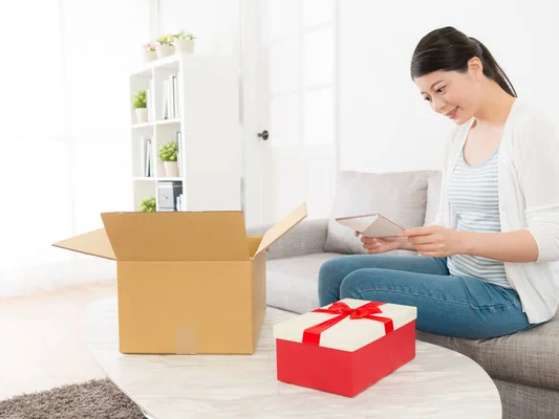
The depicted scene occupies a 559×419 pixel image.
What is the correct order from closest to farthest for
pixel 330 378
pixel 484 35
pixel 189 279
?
pixel 330 378
pixel 189 279
pixel 484 35

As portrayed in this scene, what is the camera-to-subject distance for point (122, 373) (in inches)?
44.6

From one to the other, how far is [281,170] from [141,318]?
268cm

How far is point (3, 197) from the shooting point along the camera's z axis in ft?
13.1

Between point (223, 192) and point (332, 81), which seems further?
point (223, 192)

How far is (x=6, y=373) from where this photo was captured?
7.87 feet

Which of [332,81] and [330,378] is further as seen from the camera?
[332,81]

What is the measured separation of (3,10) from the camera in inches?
155

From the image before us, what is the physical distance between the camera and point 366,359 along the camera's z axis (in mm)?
1019

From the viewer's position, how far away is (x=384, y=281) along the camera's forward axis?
146cm

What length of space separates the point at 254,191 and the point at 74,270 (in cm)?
142

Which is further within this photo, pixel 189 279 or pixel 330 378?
pixel 189 279

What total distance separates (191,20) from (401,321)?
3771mm

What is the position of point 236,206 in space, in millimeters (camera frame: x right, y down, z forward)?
(-280, -17, 3969)

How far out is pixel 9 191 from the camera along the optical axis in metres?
4.03

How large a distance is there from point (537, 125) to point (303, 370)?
0.79 metres

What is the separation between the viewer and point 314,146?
3.51m

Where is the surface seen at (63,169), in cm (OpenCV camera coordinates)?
(-151, -28, 425)

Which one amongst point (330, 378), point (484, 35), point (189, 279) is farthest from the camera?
point (484, 35)

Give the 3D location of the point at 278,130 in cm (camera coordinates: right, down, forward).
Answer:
(-1, -50, 387)

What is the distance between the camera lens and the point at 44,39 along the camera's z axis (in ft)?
13.5

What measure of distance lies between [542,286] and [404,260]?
0.38m

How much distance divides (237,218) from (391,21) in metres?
2.12
